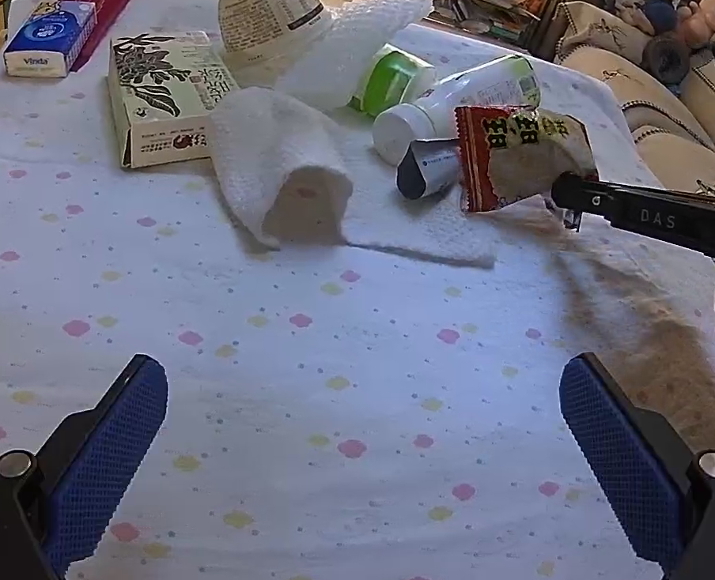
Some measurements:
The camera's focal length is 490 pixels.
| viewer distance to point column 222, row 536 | 6.0 inches. |
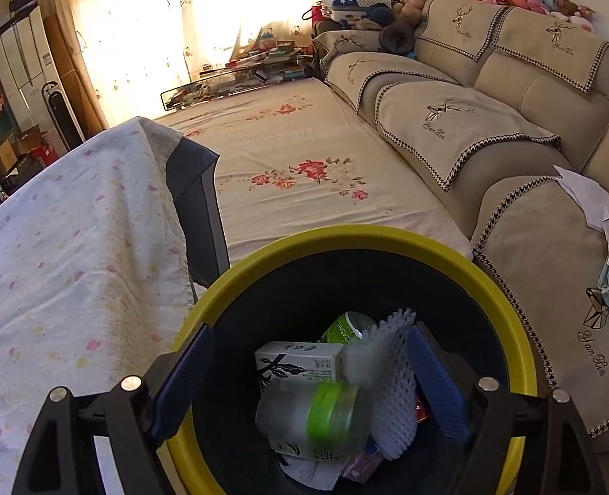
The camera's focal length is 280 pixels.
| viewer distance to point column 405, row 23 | 55.6 inches. |
